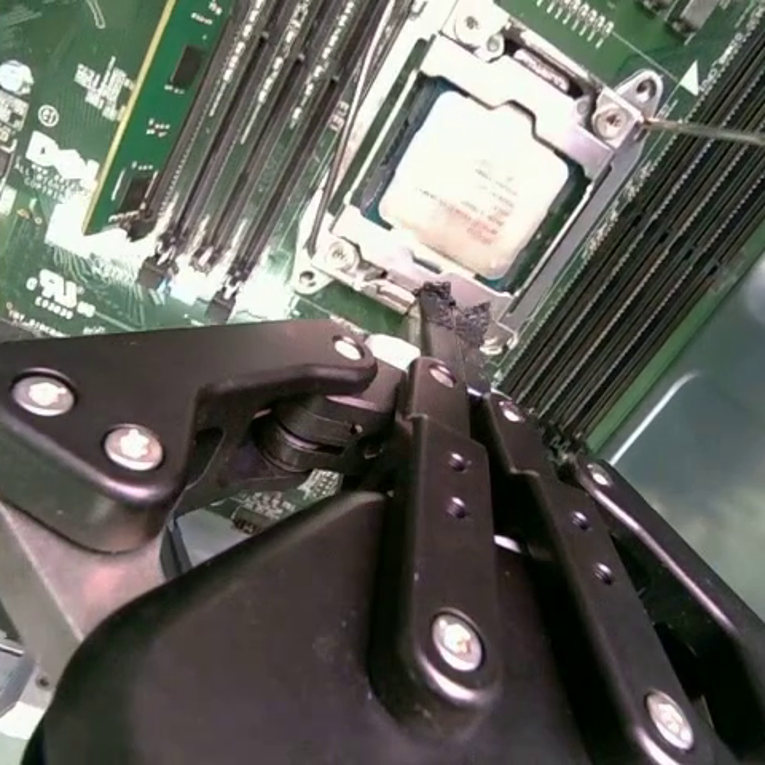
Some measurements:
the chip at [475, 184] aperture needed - 4.3 cm
